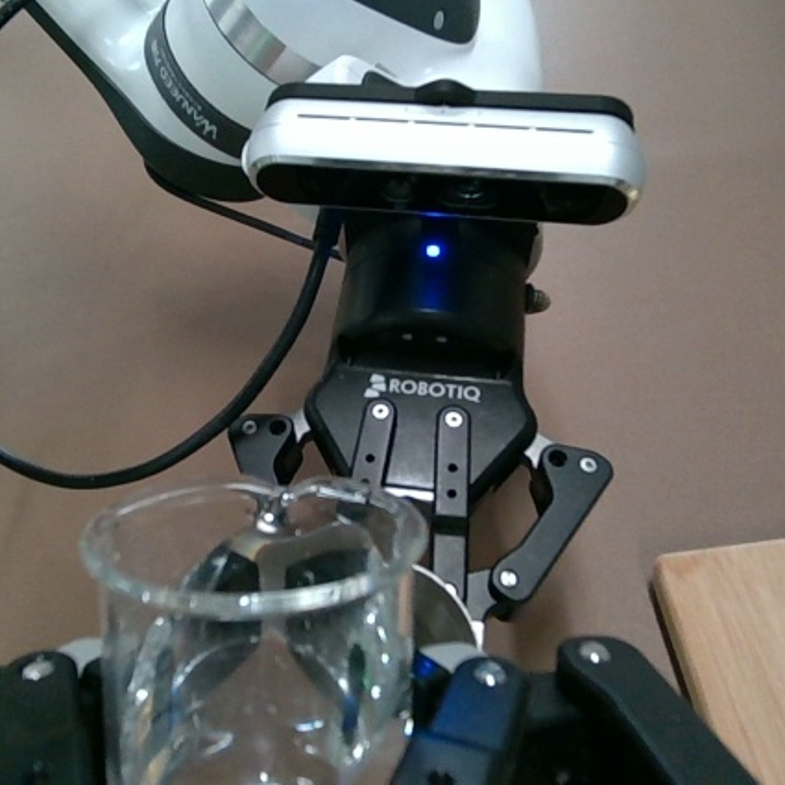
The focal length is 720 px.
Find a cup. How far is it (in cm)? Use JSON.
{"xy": [259, 599], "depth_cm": 11.6}
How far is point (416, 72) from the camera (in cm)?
24.7
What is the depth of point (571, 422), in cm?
36.3
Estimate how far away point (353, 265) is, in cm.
25.6
